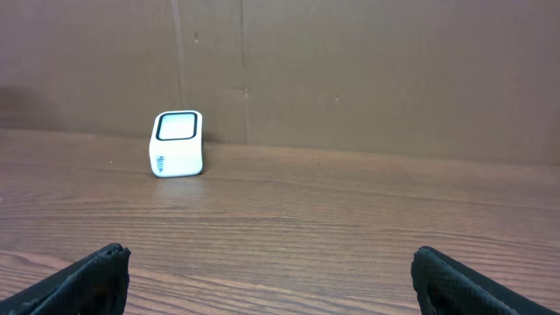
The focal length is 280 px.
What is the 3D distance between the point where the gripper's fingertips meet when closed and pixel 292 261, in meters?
0.26

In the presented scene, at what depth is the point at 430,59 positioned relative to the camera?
1.724 feet

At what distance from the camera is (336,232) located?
0.39 m

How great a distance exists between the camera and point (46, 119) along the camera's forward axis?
73.5 cm

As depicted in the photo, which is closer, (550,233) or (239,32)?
(550,233)

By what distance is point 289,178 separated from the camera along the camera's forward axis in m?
0.52

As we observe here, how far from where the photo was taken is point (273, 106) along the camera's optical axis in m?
0.61

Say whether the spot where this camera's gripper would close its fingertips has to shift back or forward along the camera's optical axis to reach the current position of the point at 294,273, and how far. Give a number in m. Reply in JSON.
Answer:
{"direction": "forward", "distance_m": 0.228}

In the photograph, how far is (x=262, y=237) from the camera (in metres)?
0.38

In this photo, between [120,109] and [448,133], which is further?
[120,109]

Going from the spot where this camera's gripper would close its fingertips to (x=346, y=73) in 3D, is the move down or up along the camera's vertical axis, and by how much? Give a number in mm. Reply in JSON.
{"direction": "up", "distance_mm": 200}

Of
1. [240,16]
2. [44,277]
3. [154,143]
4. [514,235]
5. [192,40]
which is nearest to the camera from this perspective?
[44,277]

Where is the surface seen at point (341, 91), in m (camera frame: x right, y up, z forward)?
(0.131, 0.132, 0.577)

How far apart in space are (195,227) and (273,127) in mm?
310

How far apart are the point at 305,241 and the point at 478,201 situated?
30.1cm

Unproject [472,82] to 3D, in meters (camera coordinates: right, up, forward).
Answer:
(0.368, 0.139, 0.529)

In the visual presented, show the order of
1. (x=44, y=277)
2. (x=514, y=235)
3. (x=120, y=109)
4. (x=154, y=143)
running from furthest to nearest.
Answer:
(x=120, y=109)
(x=154, y=143)
(x=514, y=235)
(x=44, y=277)

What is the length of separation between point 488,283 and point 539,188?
0.59 metres

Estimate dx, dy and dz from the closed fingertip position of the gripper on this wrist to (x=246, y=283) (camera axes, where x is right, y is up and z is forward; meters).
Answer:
(-0.034, -0.104, 0.215)

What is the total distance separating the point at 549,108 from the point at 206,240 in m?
0.65

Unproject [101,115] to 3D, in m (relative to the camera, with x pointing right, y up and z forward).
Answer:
(-0.439, 0.103, 0.700)

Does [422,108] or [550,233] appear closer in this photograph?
[550,233]

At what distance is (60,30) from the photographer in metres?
0.63

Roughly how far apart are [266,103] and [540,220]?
0.50 meters

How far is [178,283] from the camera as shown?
1.009 feet

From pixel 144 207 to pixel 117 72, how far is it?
382mm

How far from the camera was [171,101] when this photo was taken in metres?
0.65
